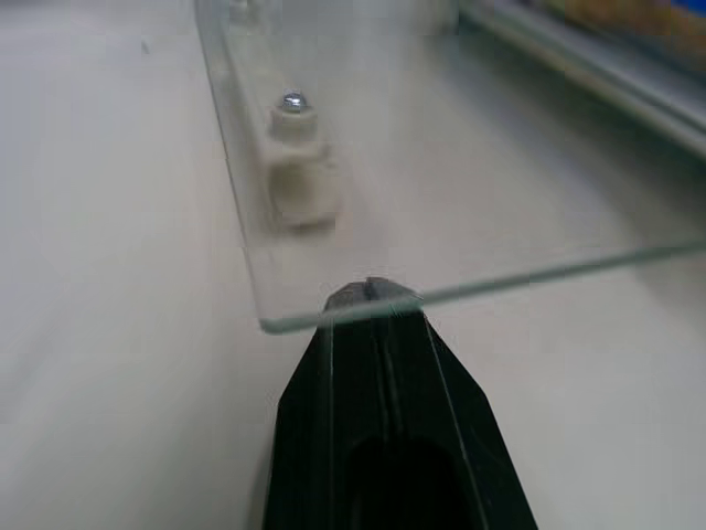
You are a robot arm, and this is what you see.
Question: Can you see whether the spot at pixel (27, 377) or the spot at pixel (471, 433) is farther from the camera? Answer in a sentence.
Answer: Of the two, the spot at pixel (27, 377) and the spot at pixel (471, 433), the farther is the spot at pixel (27, 377).

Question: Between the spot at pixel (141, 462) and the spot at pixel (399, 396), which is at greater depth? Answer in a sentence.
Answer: Between the spot at pixel (141, 462) and the spot at pixel (399, 396), the more distant from the lens is the spot at pixel (141, 462).

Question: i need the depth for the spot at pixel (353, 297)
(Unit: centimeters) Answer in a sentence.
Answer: The camera sees the spot at pixel (353, 297) at a depth of 8.3 cm.

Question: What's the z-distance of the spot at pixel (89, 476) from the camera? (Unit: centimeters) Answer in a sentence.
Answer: The photo places the spot at pixel (89, 476) at a depth of 9.1 cm.

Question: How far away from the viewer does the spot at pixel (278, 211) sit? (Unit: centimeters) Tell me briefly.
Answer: The spot at pixel (278, 211) sits 14.1 cm from the camera.

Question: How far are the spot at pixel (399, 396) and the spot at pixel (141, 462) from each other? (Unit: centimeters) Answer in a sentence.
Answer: The distance of the spot at pixel (399, 396) from the spot at pixel (141, 462) is about 6.6 cm.

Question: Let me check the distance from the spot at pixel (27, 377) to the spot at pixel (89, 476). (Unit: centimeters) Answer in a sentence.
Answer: As the crow flies, the spot at pixel (27, 377) to the spot at pixel (89, 476) is 3.5 cm.

